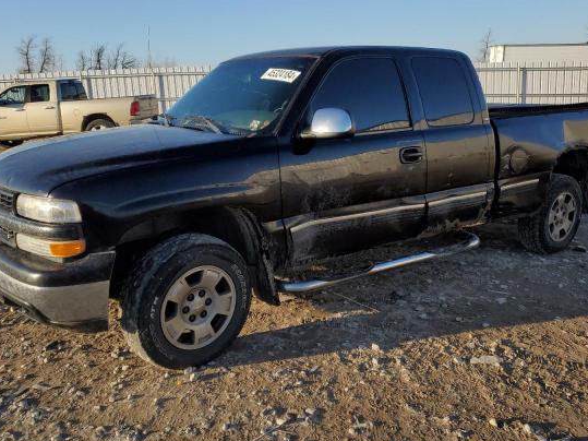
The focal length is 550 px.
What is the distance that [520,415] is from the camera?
2.84m

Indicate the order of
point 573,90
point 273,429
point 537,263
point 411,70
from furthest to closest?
point 573,90 > point 537,263 > point 411,70 > point 273,429

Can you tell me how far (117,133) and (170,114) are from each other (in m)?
0.60

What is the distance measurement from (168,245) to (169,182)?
36cm

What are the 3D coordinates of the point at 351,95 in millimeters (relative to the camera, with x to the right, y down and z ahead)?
(411, -889, 3871)

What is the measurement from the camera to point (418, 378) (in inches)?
125

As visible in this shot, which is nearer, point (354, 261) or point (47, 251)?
point (47, 251)

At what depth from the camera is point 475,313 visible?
407 cm

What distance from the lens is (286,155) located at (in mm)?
3464

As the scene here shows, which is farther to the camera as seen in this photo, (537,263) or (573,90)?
(573,90)

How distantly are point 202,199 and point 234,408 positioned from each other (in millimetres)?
1161

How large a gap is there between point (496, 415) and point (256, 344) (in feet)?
4.95

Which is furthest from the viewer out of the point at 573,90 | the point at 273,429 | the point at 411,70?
the point at 573,90

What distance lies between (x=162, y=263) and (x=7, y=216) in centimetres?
94

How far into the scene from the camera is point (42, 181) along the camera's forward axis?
2897 millimetres

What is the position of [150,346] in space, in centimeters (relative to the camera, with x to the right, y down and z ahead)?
(-81, 71, 310)

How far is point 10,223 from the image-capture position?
3084 mm

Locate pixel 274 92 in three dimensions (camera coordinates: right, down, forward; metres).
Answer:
(-0.13, -0.88, 3.74)

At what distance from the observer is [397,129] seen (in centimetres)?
404

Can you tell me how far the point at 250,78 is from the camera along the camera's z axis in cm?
403

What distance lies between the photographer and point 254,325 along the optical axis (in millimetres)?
3887

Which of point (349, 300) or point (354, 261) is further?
point (354, 261)

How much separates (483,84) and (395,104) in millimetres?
16646
